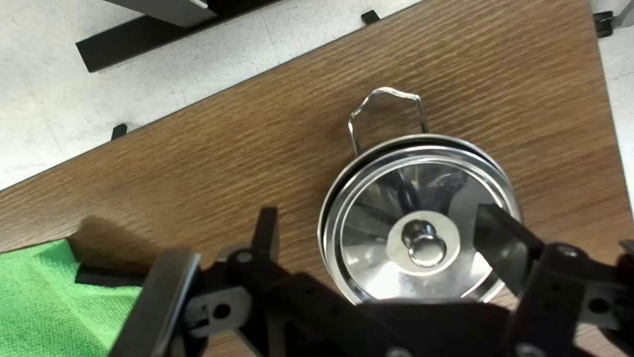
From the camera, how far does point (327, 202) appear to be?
179 mm

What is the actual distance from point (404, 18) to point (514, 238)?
12.0 centimetres

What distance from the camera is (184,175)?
21.2cm

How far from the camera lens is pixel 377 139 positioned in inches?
7.98

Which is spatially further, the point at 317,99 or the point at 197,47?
the point at 197,47

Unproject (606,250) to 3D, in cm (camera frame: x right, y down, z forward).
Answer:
(17.1, 4.2, 21.6)

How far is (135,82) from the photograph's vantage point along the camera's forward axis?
906mm

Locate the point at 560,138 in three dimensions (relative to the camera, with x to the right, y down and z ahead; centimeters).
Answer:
(13.3, -2.3, 19.9)

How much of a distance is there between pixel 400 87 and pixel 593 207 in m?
0.132

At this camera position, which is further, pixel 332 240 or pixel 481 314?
pixel 332 240

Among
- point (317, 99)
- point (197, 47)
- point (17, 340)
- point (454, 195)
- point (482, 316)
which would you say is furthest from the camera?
point (197, 47)

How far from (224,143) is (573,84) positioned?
190 mm

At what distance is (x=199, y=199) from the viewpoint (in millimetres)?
216

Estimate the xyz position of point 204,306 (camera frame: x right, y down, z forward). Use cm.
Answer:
(-3.3, 3.7, 10.7)

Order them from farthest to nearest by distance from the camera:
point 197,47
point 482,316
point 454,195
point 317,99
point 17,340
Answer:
1. point 197,47
2. point 17,340
3. point 317,99
4. point 454,195
5. point 482,316

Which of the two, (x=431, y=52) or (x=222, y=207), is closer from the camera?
(x=431, y=52)

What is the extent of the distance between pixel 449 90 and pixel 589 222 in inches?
4.54

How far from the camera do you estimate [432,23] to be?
0.186 m

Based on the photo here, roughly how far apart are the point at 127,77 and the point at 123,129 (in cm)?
13.3

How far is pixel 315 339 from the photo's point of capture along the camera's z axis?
8.2cm

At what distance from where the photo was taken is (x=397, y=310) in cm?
9.3

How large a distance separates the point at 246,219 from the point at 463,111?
0.138 metres

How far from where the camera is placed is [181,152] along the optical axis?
0.209 m
